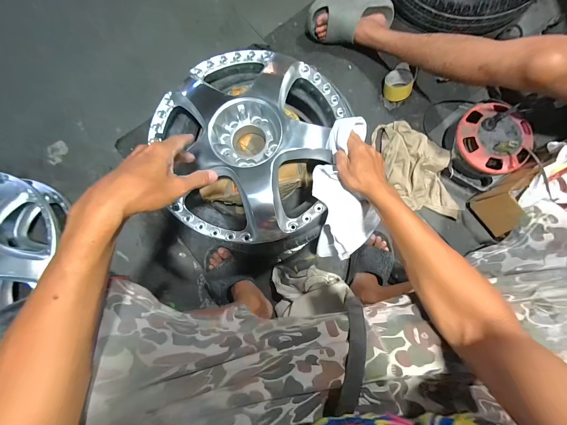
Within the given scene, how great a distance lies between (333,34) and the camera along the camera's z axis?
0.764 metres

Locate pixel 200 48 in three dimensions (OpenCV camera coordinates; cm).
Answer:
(-29.0, -57.1, 84.8)

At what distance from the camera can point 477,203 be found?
699 millimetres

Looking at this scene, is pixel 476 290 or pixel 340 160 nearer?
pixel 476 290

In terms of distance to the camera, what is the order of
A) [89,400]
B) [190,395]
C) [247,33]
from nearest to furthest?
[89,400]
[190,395]
[247,33]

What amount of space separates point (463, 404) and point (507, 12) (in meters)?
1.048

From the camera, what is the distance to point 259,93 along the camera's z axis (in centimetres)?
50.4

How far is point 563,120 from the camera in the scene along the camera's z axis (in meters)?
1.073

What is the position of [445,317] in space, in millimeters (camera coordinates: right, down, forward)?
(206, 132, 309)

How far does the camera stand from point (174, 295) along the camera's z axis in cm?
70.3

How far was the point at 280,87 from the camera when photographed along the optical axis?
51.0 centimetres

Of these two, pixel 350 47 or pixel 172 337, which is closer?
pixel 172 337

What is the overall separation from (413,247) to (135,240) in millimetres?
741

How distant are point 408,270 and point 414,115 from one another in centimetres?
64.0

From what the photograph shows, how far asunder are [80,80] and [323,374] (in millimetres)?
1044

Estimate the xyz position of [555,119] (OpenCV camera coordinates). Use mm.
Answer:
(1227, -418, 1097)

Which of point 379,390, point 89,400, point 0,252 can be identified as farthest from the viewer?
point 0,252

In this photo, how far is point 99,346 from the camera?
249 mm

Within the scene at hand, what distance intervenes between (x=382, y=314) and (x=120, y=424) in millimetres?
336

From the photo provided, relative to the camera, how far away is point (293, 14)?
2.872 ft

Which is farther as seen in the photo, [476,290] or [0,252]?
[0,252]

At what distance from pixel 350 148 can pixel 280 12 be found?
749 mm

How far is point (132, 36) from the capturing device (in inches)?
31.42
